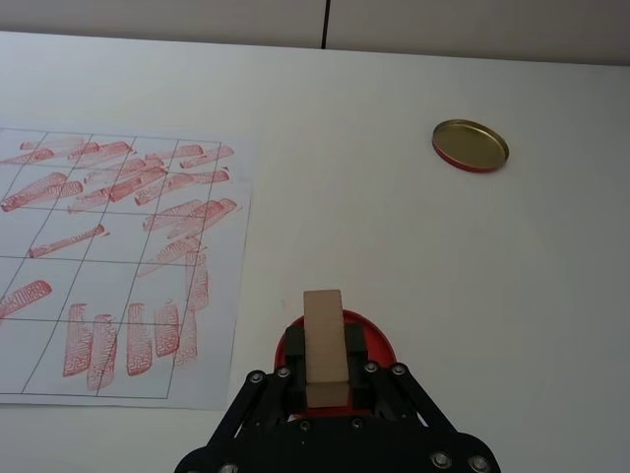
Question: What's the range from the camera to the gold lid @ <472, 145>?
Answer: Roughly 13.2in.

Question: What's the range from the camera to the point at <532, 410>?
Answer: Roughly 7.9in.

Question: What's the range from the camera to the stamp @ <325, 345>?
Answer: Roughly 6.3in.

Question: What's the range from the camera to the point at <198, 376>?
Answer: Roughly 7.7in.

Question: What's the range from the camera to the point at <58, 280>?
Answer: Roughly 8.7in.

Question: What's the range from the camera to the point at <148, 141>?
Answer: Roughly 11.7in.

